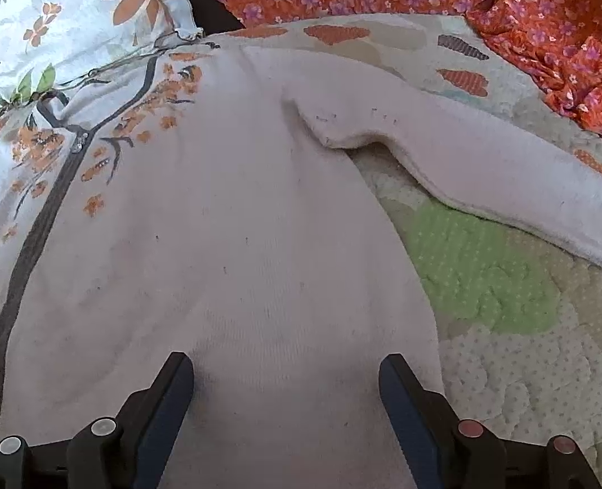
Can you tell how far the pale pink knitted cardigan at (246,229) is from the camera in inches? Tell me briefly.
About 6.9 inches from the camera.
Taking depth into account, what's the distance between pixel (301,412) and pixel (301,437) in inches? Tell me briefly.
Straight line: 0.4 inches.
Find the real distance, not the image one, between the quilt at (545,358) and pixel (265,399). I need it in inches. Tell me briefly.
Just about 5.0 inches.
